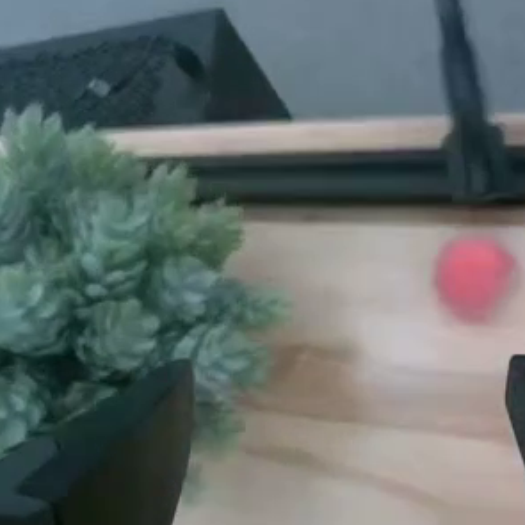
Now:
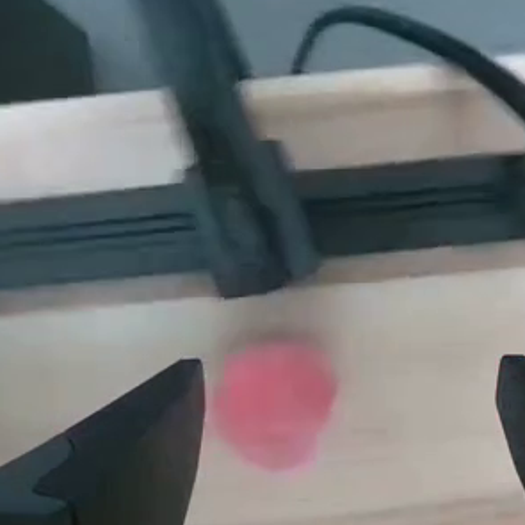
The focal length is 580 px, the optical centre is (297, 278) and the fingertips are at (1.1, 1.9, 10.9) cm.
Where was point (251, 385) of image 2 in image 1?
[461, 264]
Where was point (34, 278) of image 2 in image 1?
[346, 194]
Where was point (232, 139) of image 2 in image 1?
[479, 119]
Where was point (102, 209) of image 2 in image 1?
[398, 156]
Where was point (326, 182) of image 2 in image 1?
out of view
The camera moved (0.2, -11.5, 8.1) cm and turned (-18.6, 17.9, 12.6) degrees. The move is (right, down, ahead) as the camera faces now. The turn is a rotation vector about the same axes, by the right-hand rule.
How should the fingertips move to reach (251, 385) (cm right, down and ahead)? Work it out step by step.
Same point in image 1: (461, 264)
Lens distortion: small
Without the rotation = (461, 264) rotated by (18.6, -17.9, -12.6) degrees = (252, 54)
Parallax in y = 54 - 385 = -331 px
Pixels from centre = 54 - 278 = -224 px
Depth = (focal length * move down - pixels from centre * move ahead) / parallax = (580 * (-11.5) - (-224) * 8.1) / (-331) = (-6670 - (-1814.4)) / (-331) = -4855.6 / (-331) = 14.7 cm
Right of the camera = (x - centre x) * depth / focal length = (251 - 297) * 14.7 / 580 = -1.2 cm
Down from the camera = (y - centre y) * depth / focal length = (385 - 278) * 14.7 / 580 = 2.7 cm
Offset = (right, down, depth) - fingertips = (-1.2, 2.7, 14.7) - (1.1, 1.9, 10.9) = (-2.3, 0.8, 3.8) cm
Would the fingertips close on that exact spot? no
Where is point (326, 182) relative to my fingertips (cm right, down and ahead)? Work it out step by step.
Same point in image 1: out of view, so can't triangulate
Depth by eye ≈ 12.8 cm
Right of the camera = (x - centre x) * depth / focal length = (326 - 297) * 12.8 / 580 = 0.6 cm
Down from the camera = (y - centre y) * depth / focal length = (182 - 278) * 12.8 / 580 = -2.1 cm
Offset = (right, down, depth) - fingertips = (0.6, -2.1, 12.8) - (1.1, 1.9, 10.9) = (-0.5, -4.0, 1.9) cm
Would the fingertips close on that exact spot? no
